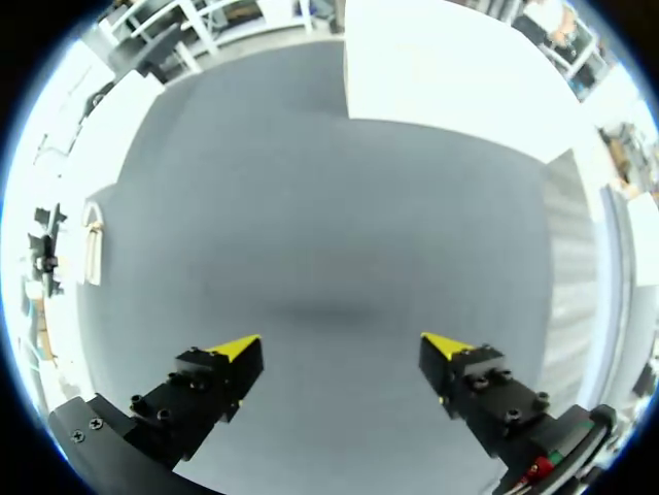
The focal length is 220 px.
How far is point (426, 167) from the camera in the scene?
253mm

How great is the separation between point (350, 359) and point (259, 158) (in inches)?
11.22

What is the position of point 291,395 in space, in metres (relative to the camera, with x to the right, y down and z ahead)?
(-0.059, 0.171, 0.226)

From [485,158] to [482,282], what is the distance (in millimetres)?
184

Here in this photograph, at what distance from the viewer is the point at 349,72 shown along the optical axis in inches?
7.32

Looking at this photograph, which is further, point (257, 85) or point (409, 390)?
point (257, 85)

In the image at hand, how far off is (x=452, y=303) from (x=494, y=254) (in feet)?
0.295

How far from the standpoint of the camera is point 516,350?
21.1cm

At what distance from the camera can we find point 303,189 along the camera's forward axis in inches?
10.19

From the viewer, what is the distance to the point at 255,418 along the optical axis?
22.2 cm

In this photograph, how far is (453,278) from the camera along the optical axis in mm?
233

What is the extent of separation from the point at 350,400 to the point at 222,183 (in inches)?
13.16

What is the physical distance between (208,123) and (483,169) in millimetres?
464

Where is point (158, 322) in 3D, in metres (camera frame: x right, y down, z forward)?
(-0.293, 0.106, 0.249)

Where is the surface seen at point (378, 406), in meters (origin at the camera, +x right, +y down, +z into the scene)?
(0.046, 0.183, 0.217)

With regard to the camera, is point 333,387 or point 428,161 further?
point 428,161

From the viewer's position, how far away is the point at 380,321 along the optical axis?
0.233 meters

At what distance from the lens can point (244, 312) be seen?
9.57 inches

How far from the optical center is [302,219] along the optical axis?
0.833ft

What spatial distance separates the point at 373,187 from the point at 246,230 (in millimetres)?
166
